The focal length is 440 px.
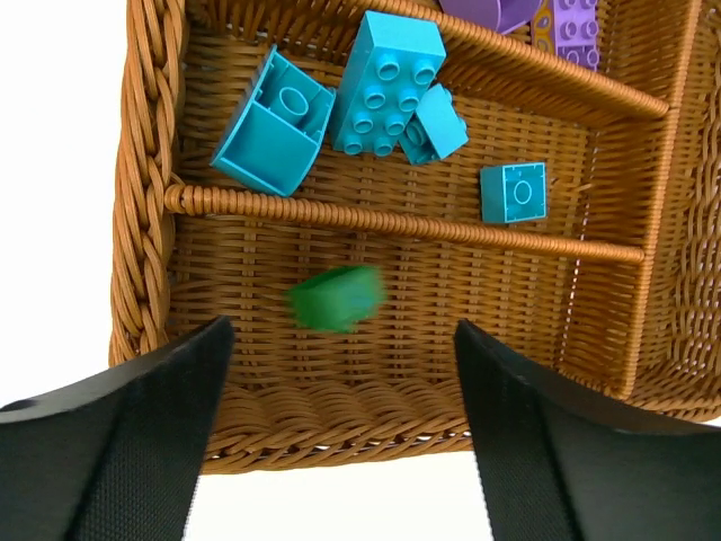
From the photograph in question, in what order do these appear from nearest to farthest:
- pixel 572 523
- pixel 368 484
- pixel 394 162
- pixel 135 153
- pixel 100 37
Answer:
pixel 572 523 < pixel 135 153 < pixel 100 37 < pixel 394 162 < pixel 368 484

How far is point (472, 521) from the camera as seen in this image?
300 millimetres

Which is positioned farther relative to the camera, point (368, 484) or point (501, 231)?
point (368, 484)

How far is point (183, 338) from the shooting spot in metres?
0.122

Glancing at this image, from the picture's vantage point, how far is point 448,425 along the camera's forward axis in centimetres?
20.7

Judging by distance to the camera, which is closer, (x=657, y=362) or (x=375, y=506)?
(x=375, y=506)

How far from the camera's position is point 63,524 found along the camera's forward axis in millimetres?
71

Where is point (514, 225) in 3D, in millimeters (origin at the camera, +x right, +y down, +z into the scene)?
(93, -28, 264)

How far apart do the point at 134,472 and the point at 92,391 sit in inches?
0.75

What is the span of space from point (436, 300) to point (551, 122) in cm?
13.0

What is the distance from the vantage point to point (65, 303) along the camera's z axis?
195 mm

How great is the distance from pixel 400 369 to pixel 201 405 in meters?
0.146

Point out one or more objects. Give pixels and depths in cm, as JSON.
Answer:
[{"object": "green lego", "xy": [336, 298], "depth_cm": 19.4}]

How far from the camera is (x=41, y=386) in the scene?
196 millimetres

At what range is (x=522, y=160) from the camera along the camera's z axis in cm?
26.3

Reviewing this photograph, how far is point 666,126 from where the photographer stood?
239 mm

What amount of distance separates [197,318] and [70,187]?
0.258ft

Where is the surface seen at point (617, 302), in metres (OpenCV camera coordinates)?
(0.152, 0.017, 0.256)
